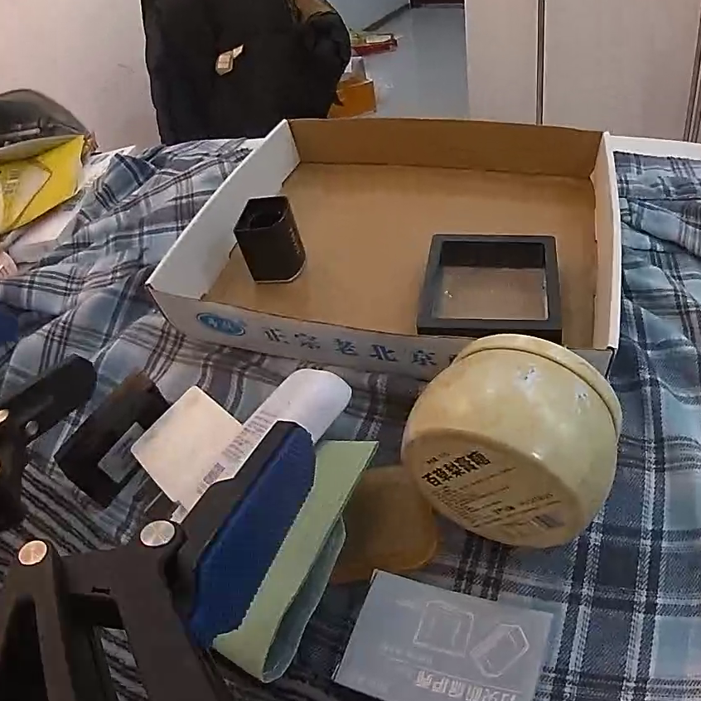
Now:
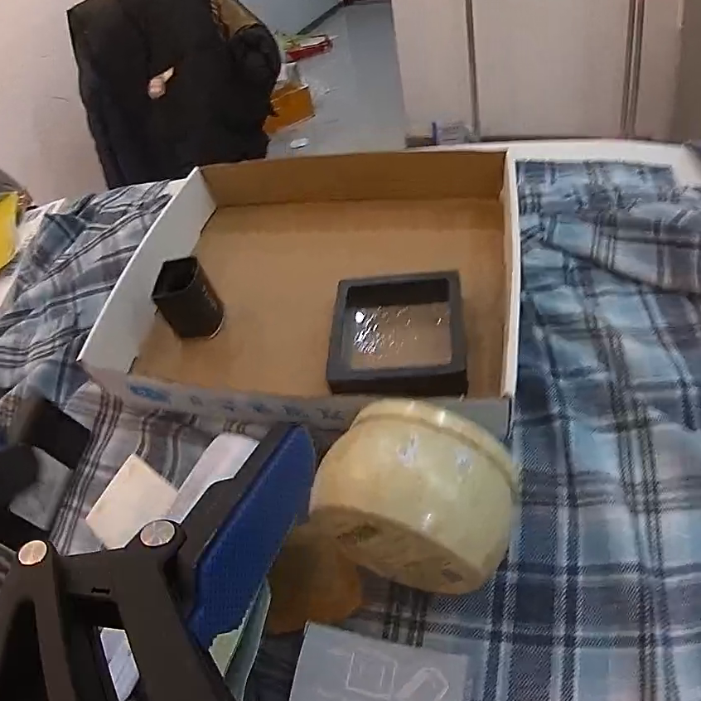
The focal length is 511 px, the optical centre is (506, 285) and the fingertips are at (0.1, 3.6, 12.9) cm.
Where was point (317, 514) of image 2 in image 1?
[414, 444]
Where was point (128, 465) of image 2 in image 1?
[187, 397]
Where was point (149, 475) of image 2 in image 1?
[211, 407]
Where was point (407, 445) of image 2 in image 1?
[525, 372]
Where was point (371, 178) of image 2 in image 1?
[465, 147]
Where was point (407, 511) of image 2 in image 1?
[522, 440]
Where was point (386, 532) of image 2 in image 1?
[493, 463]
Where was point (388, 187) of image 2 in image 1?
[482, 157]
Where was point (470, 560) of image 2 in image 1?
[580, 499]
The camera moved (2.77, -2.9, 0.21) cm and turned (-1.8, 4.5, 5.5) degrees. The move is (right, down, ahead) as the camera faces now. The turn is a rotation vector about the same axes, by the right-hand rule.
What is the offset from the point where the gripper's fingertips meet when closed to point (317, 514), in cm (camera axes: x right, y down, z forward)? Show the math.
Same point in image 1: (414, 444)
Lens distortion: too large to triangulate
Estimated depth ~ 15.2 cm
Right of the camera ~ -6.4 cm
Down from the camera ~ 7.8 cm
From the fingertips = (right, down, depth) - fingertips = (-6.4, 7.8, 15.2) - (0.1, 3.6, 12.9) = (-6.5, 4.2, 2.3) cm
Between the fingers? no
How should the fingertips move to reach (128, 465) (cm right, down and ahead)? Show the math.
Same point in image 1: (187, 397)
Lens distortion: too large to triangulate
Estimated depth ~ 19.1 cm
Right of the camera ~ -18.9 cm
Down from the camera ~ 9.0 cm
From the fingertips = (right, down, depth) - fingertips = (-18.9, 9.0, 19.1) - (0.1, 3.6, 12.9) = (-19.0, 5.4, 6.2) cm
Between the fingers? no
